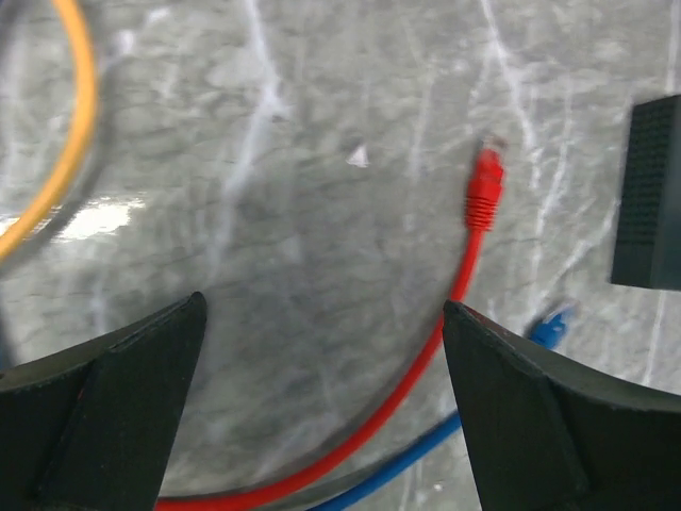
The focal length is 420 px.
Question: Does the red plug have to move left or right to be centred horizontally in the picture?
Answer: left

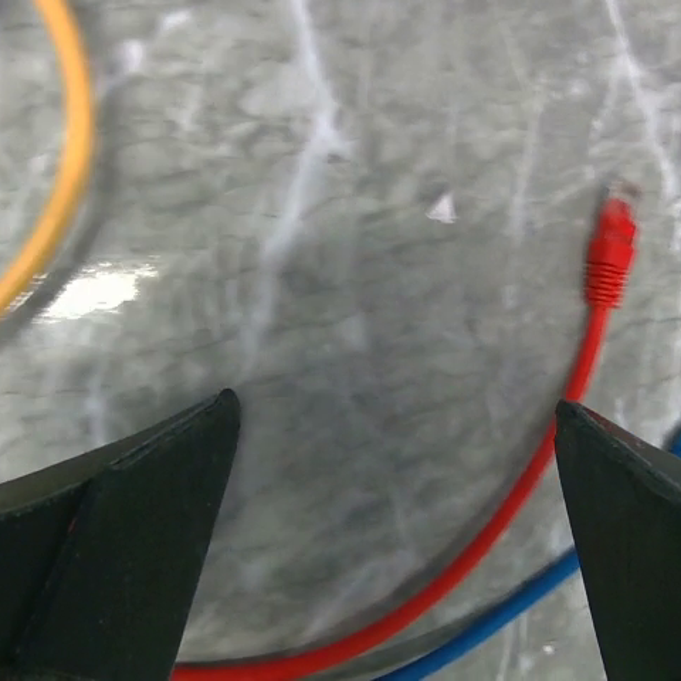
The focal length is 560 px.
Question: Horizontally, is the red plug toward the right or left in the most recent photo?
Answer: right

